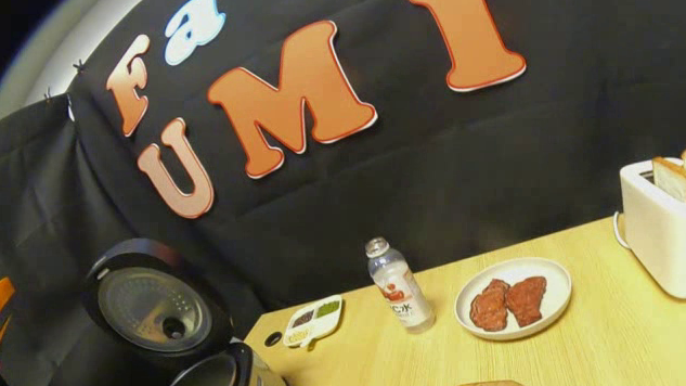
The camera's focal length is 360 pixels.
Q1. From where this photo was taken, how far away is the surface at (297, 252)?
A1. 91.1 cm

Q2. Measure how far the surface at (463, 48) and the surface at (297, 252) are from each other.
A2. 67.6 cm

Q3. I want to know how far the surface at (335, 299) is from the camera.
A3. 83.2 cm

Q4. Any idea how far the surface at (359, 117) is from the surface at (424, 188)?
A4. 22.3 cm

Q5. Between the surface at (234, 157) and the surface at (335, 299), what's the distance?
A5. 48.3 cm

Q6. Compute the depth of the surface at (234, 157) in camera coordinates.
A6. 87.1 cm

